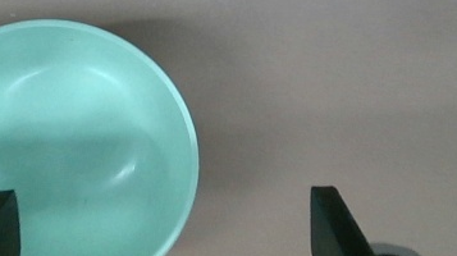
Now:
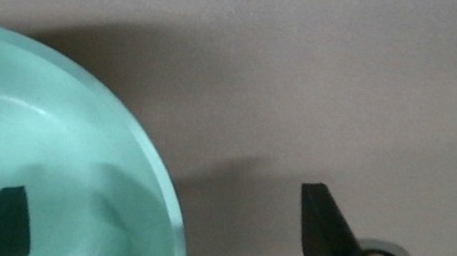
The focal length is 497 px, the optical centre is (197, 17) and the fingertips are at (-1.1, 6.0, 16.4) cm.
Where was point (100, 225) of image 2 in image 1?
[142, 151]
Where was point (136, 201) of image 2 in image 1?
[168, 137]
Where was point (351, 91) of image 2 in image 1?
[310, 65]
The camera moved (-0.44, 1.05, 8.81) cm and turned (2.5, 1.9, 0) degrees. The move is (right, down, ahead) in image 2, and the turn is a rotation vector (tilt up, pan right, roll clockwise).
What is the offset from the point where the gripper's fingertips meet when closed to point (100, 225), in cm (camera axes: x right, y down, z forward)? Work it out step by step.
Match in image 1: (142, 151)
Lens distortion: small
Corrected for the turn = (142, 151) rotated by (-2.5, -1.9, 0) degrees = (124, 175)
Shift in y = 175 - 225 = -50 px
Pixels from centre = 175 - 17 = 158 px
Depth = (focal length * move down - pixels from centre * move ahead) / shift = (497 * 1.05 - 158 * 8.81) / (-50) = (521.85 - 1391.98) / (-50) = -870.13 / (-50) = 17.4 cm
Right of the camera = (x - centre x) * depth / focal length = (100 - 197) * 17.4 / 497 = -3.4 cm
Down from the camera = (y - centre y) * depth / focal length = (225 - 17) * 17.4 / 497 = 7.3 cm
From the fingertips = (right, down, depth) - fingertips = (-3.4, 7.3, 17.4) - (-1.1, 6.0, 16.4) = (-2.3, 1.3, 1.0) cm
Would closing now pinch that exact spot? maybe
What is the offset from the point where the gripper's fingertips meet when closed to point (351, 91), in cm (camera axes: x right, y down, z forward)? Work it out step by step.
Match in image 1: (310, 65)
Lens distortion: small
Corrected for the turn = (310, 65) rotated by (-2.5, -1.9, 0) degrees = (293, 87)
Shift in x = 293 - 351 = -58 px
Pixels from centre = 293 - 197 = 96 px
Depth = (focal length * move right - pixels from centre * move ahead) / shift = (497 * (-0.44) - 96 * 8.81) / (-58) = (-218.68 - 845.76) / (-58) = -1064.44 / (-58) = 18.4 cm
Right of the camera = (x - centre x) * depth / focal length = (351 - 197) * 18.4 / 497 = 5.7 cm
Down from the camera = (y - centre y) * depth / focal length = (91 - 17) * 18.4 / 497 = 2.7 cm
From the fingertips = (right, down, depth) - fingertips = (5.7, 2.7, 18.4) - (-1.1, 6.0, 16.4) = (6.8, -3.3, 2.0) cm
Would closing now pinch that exact spot? no
